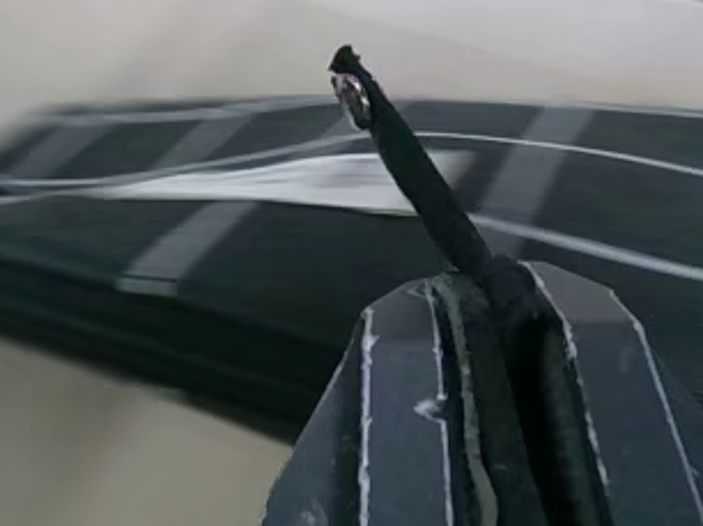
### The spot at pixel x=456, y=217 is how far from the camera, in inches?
3.8 in

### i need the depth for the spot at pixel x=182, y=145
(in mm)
190 mm

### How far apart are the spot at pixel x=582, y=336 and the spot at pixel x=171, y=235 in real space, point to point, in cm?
6.8 cm

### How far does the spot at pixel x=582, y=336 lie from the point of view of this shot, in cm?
7.2 cm

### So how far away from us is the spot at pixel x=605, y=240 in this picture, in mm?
124 mm

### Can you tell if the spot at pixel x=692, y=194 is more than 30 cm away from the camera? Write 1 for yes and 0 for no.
0

